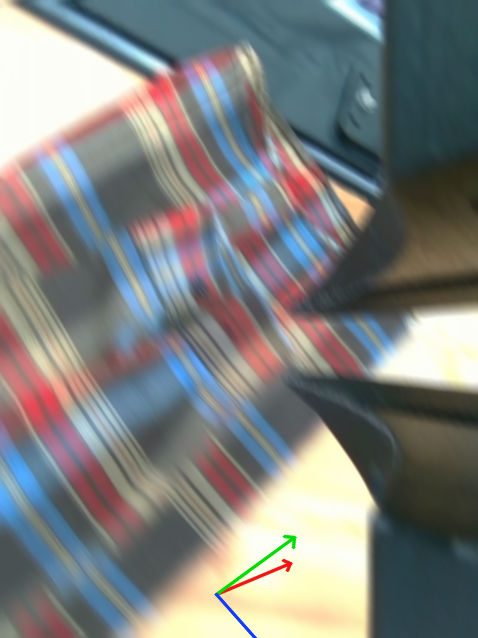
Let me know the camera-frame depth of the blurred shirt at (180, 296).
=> 27.7cm
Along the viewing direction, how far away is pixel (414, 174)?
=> 3.6cm
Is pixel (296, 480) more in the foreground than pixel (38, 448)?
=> no
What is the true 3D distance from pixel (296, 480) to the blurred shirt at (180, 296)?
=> 15.2cm
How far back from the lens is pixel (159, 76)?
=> 30.7cm
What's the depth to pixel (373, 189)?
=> 36.2cm
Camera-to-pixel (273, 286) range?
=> 30.9cm
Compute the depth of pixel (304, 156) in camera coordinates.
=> 33.6cm
